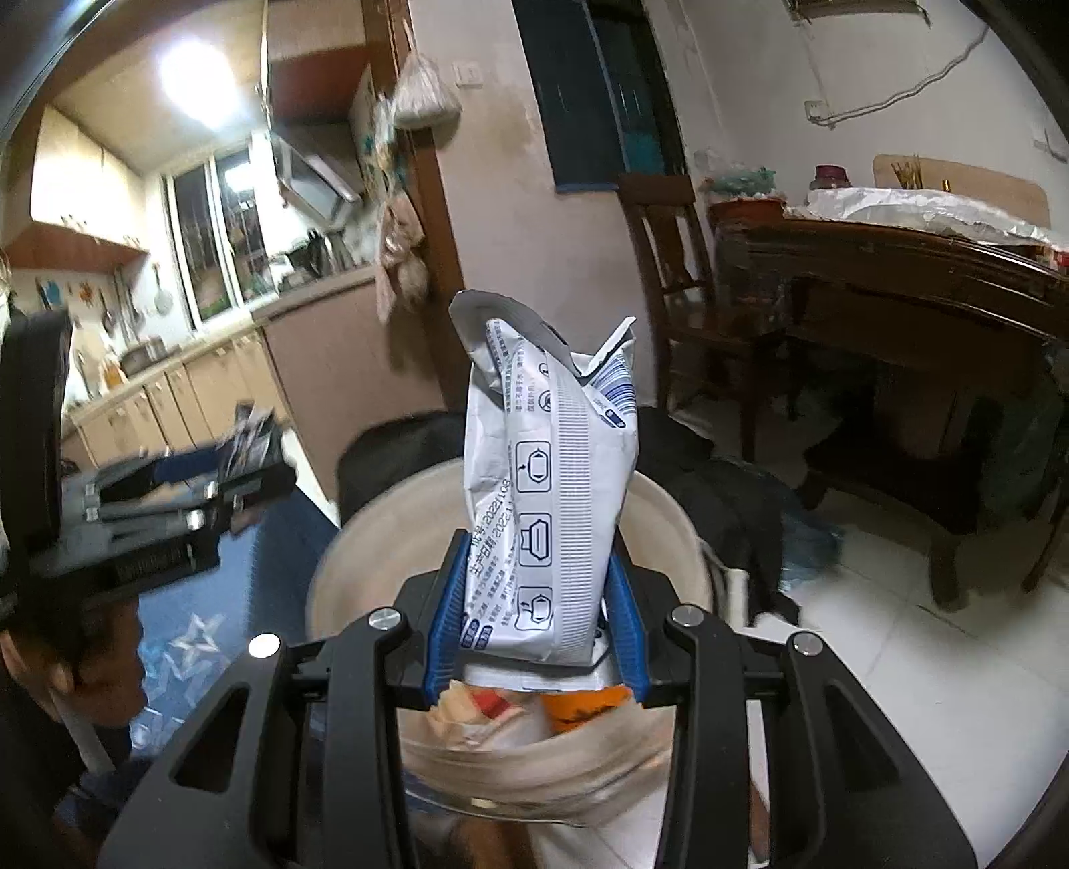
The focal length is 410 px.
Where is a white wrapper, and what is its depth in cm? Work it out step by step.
Pixel: (551, 444)
Edges: (464, 480), (631, 474)
Span in the image = sqrt((631 - 464)^2 + (480 - 474)^2) = 167 px
Real span: about 4.8 cm
Depth = focal length * real span / span in the image = 410 * 4.8 / 167 = 11.8 cm
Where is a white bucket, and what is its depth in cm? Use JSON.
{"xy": [580, 777], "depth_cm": 12.9}
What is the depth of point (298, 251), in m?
1.41
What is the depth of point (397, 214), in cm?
93.7
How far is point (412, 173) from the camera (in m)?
0.86
